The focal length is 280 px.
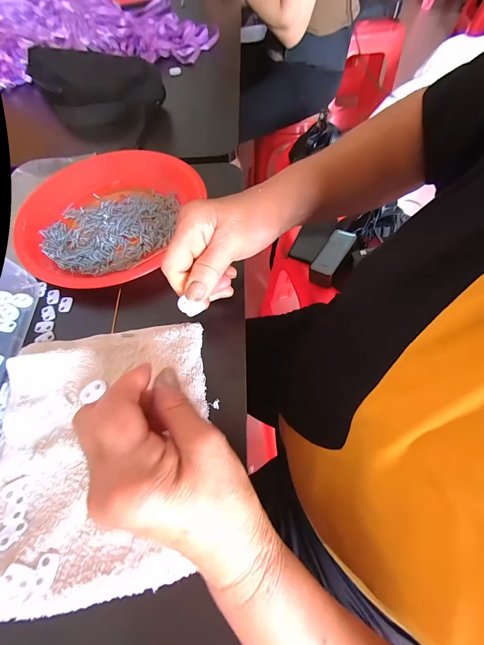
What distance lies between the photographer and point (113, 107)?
43.8cm

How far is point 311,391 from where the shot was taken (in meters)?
0.380

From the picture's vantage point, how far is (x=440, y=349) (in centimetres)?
15.2

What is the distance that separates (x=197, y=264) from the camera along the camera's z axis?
226 millimetres

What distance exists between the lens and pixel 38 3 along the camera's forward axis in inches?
20.44

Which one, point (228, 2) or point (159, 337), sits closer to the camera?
point (159, 337)

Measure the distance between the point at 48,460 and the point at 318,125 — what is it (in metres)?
1.002

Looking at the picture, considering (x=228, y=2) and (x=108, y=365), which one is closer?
(x=108, y=365)

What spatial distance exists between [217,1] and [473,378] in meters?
1.149

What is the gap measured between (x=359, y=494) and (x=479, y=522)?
7.8 cm

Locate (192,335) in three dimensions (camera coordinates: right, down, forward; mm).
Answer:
(-47, 13, 261)

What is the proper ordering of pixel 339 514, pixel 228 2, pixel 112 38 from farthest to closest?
pixel 228 2, pixel 112 38, pixel 339 514

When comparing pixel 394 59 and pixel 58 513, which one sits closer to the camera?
pixel 58 513

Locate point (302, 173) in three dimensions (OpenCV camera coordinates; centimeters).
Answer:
(5.6, -13.7, 25.6)

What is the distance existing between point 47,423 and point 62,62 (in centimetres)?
56.3

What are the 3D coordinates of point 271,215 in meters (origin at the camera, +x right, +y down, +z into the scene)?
(0.025, -0.089, 0.233)

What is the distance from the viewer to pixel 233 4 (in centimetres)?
79.4

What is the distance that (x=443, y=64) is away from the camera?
108.4 cm

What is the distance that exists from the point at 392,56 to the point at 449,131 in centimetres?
169.5

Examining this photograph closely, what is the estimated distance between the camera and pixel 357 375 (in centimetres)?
36.6

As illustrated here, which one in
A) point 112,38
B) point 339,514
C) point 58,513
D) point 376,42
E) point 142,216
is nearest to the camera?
point 58,513

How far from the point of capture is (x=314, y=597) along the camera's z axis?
15.6 centimetres

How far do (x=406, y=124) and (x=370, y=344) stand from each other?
0.791ft
